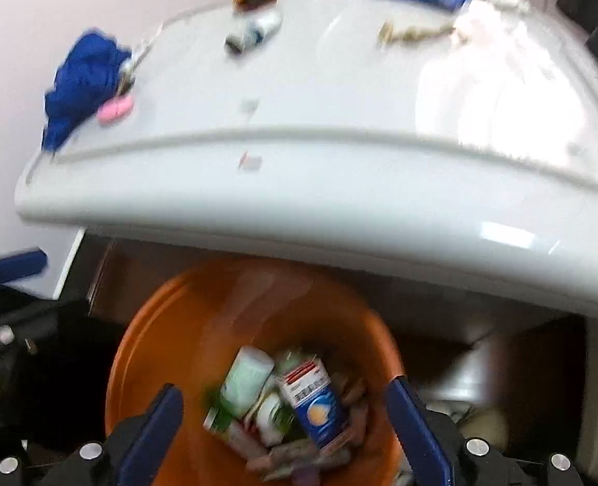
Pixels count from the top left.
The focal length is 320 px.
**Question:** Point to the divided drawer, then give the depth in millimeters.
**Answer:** I can't see the divided drawer here.

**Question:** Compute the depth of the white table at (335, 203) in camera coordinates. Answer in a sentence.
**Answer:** The white table at (335, 203) is at a depth of 145 mm.

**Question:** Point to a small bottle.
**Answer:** (254, 34)

